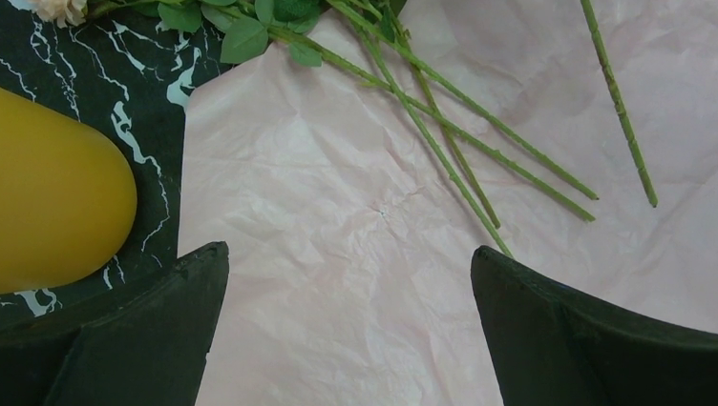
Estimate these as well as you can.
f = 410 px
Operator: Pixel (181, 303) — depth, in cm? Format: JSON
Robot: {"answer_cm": 11.0}
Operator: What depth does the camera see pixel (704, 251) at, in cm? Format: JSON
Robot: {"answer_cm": 37.0}
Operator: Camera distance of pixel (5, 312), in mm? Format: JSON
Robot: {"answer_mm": 295}
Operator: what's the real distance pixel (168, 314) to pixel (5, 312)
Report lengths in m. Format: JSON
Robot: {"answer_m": 0.291}
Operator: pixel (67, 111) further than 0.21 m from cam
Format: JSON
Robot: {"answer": true}
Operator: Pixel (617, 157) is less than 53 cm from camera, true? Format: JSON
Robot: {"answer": true}
